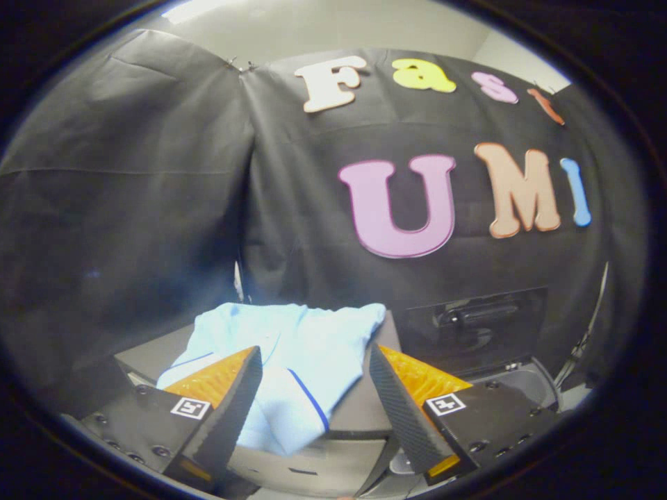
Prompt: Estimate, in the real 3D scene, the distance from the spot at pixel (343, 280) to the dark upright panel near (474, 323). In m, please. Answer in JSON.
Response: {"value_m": 0.353}

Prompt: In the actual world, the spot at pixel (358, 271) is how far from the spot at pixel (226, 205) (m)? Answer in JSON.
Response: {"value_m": 0.394}

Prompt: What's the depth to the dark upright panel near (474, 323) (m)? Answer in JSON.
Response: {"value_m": 0.353}

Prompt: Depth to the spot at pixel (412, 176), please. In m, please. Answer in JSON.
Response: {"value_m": 0.539}

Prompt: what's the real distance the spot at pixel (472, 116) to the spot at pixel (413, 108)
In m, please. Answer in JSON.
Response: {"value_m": 0.198}

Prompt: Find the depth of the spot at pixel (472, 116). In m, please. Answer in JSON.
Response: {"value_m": 0.474}

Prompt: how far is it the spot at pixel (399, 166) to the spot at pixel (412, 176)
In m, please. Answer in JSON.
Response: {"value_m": 0.046}

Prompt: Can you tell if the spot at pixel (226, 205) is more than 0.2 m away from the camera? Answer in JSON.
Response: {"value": true}

